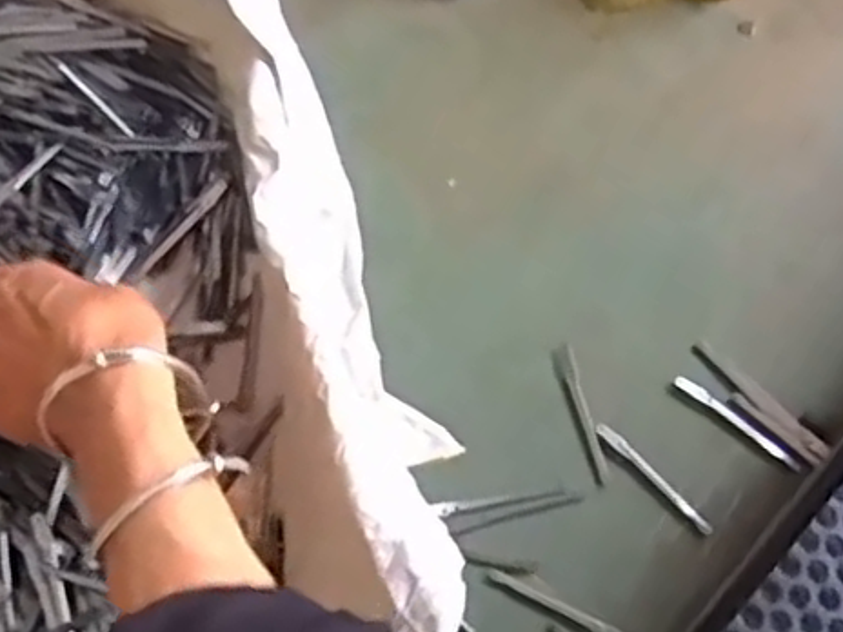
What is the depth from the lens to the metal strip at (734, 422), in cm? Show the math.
Opposite edges: (674, 378), (801, 466)
Actual size across the view ≈ 7.1 cm
Size in pixels = √((801 - 674)² + (466 - 378)²) = 155 px
Focal length ≈ 1060 px
Distance from the camera = focal length × actual size / size in pixels = 1060 × 7.1 / 155 = 48.6 cm
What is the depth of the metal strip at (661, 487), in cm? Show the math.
Opposite edges: (595, 425), (706, 536)
Actual size across the view ≈ 7.0 cm
Size in pixels = √((706 - 595)² + (536 - 425)²) = 157 px
Distance from the camera = focal length × actual size / size in pixels = 1060 × 7.0 / 157 = 47.3 cm
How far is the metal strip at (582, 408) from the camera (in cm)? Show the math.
Opposite edges: (559, 346), (604, 486)
Actual size across the view ≈ 6.8 cm
Size in pixels = √((604 - 559)² + (486 - 346)²) = 147 px
Distance from the camera = focal length × actual size / size in pixels = 1060 × 6.8 / 147 = 49.0 cm
